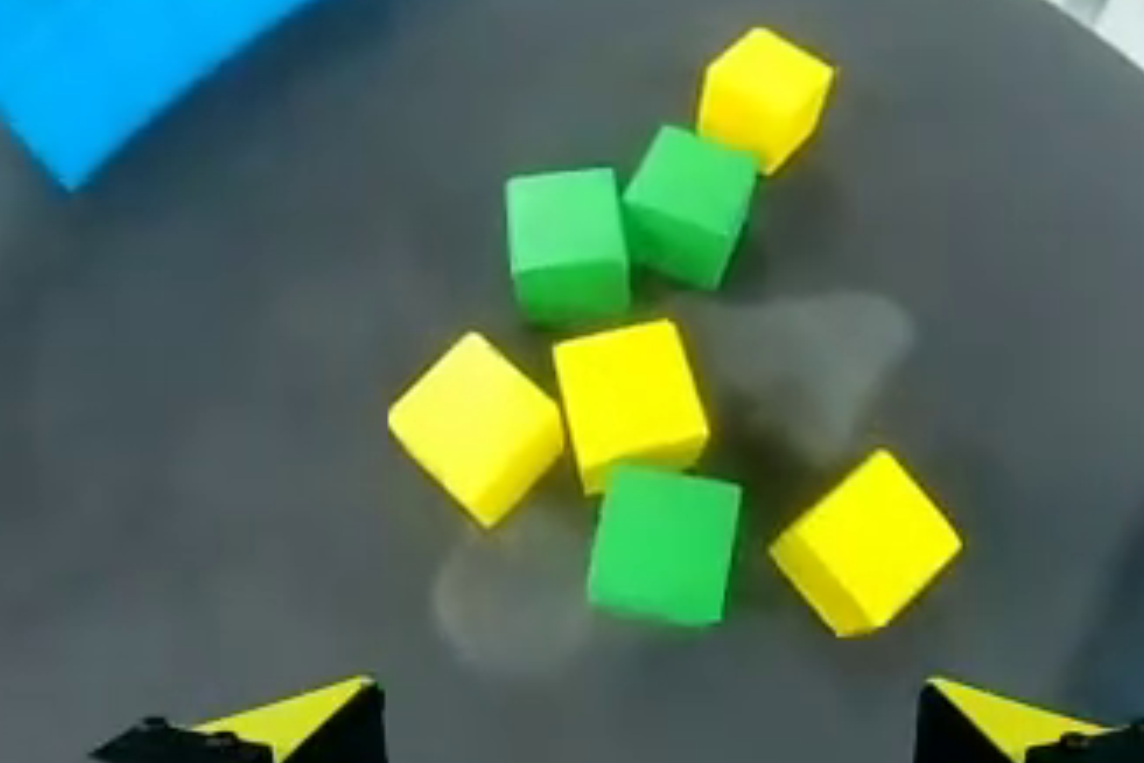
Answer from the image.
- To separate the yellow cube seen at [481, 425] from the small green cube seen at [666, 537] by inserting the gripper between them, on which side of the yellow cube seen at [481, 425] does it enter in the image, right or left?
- right
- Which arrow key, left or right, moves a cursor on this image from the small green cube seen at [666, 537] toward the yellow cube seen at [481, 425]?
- left
